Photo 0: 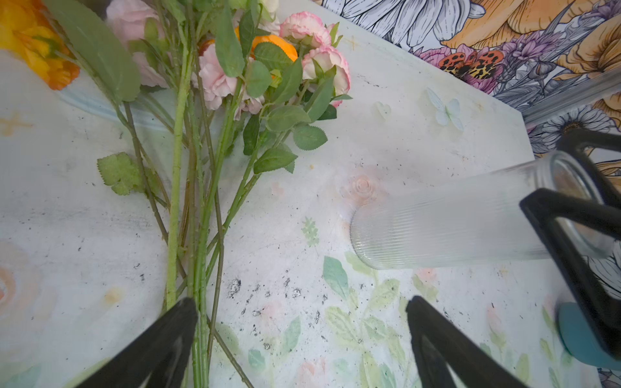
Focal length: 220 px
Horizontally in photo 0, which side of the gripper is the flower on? left
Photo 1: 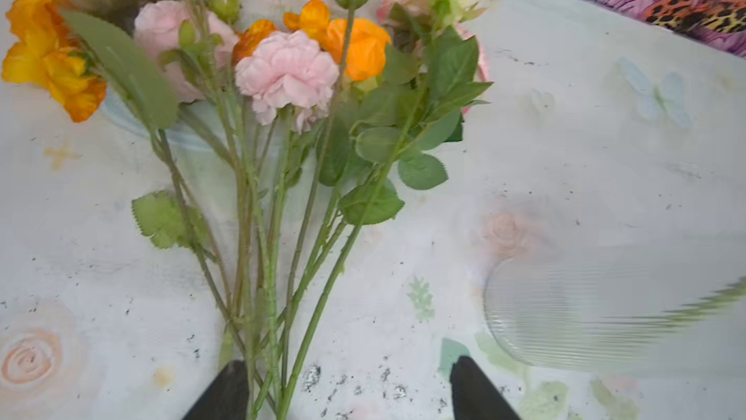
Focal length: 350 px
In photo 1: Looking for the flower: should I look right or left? left
